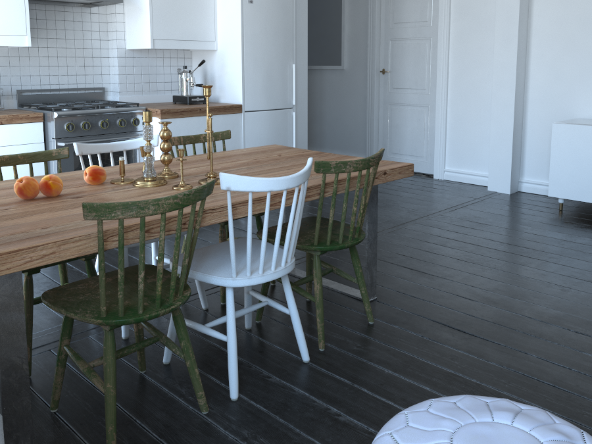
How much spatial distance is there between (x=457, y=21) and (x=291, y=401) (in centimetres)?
462

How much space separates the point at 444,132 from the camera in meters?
5.95

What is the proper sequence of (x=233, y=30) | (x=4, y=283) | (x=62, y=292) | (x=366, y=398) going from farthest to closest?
(x=233, y=30) → (x=366, y=398) → (x=62, y=292) → (x=4, y=283)

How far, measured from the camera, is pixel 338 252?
3817 millimetres

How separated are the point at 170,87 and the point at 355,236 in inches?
120

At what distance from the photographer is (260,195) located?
2192 mm

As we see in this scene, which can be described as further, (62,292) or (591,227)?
(591,227)

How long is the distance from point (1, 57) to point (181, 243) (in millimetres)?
1921

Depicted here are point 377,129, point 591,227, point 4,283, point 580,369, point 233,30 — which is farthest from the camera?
point 377,129

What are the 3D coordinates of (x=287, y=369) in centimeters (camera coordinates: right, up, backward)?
(-3, -58, -241)

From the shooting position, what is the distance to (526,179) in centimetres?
547

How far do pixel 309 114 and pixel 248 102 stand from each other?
2.62 meters

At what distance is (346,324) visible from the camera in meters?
2.79

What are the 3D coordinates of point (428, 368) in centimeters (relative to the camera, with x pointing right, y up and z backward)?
(53, -58, -241)

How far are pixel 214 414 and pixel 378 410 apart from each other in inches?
22.6

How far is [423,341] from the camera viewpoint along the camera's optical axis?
264 cm

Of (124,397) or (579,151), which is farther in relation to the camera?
(579,151)

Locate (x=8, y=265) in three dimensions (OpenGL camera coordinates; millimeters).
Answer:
(-762, -112, -1569)

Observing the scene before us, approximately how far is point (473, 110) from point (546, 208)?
1313 mm

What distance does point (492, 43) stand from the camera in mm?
5410

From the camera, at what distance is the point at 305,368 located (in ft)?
7.94

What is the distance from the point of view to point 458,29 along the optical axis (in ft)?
18.4

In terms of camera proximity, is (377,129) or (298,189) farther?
(377,129)
